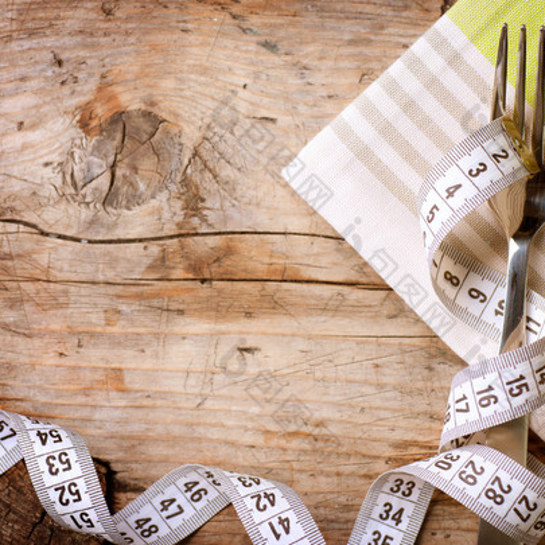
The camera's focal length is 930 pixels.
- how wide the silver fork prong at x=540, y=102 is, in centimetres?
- 0.3 cm.
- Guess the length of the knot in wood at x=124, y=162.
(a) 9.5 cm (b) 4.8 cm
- (b) 4.8 cm
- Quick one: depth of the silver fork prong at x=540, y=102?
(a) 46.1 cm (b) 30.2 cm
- (b) 30.2 cm
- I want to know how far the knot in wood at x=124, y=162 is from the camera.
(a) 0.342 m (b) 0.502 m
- (a) 0.342 m
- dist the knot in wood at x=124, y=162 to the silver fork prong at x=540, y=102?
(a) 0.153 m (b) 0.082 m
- (a) 0.153 m
